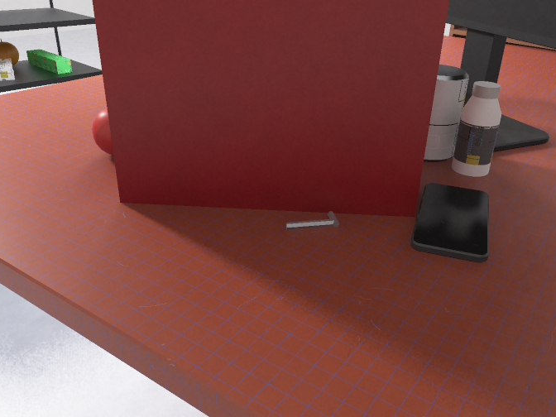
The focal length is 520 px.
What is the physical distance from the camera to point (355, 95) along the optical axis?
46.7 cm

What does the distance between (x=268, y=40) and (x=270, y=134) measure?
8.6cm

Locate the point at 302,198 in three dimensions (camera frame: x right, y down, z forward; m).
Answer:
(0.025, -0.010, 0.519)

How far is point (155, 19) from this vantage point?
0.450 metres

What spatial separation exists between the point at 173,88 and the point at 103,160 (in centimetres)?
20.1

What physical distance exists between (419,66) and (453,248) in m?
0.164

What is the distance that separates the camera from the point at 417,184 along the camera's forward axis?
0.503 m

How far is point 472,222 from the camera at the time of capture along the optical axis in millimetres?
496

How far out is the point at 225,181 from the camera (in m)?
0.517

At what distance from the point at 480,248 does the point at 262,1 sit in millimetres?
286

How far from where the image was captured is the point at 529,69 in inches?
46.16

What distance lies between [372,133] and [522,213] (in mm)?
191

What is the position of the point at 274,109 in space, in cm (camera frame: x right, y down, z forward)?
(-0.3, -9.1, 47.9)

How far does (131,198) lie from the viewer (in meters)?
0.533

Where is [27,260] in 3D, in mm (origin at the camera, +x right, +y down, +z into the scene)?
(-207, 43, 442)

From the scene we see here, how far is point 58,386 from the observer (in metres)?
1.187

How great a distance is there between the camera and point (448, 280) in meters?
0.422

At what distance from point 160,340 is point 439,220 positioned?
28.7 centimetres
